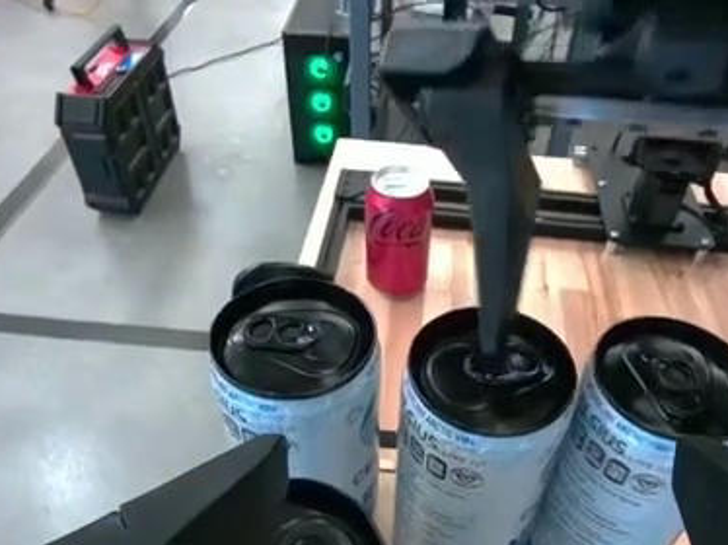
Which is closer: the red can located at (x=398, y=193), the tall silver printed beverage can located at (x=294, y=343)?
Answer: It's the tall silver printed beverage can.
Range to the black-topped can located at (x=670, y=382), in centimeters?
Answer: 20.3 cm, roughly.
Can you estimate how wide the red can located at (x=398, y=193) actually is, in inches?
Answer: Somewhere near 2.5 in.
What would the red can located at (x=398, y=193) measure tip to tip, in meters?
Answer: Roughly 0.130 m at its longest.
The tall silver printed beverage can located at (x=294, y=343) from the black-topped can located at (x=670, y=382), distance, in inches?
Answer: It comes to 4.8 in.
